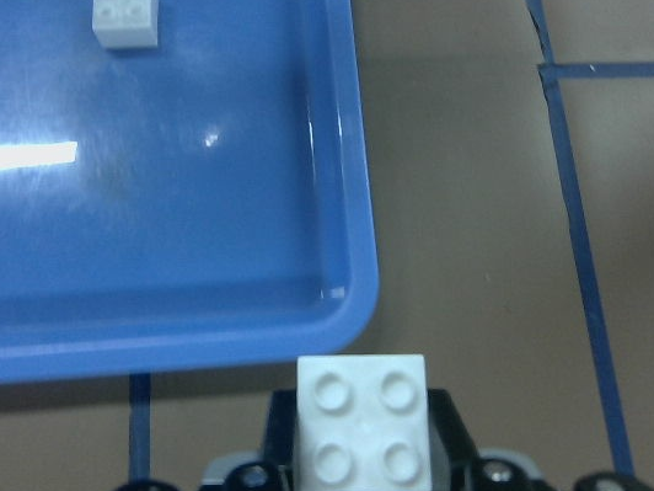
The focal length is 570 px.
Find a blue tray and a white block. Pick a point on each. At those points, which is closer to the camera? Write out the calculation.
Blue tray: pixel (200, 238), depth ~ 30.7 cm
White block: pixel (362, 404), depth ~ 14.2 cm
Comparison: 14.2 < 30.7
Closer: white block
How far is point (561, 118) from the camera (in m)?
0.337
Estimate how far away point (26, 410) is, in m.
0.280
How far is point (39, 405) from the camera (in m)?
0.281
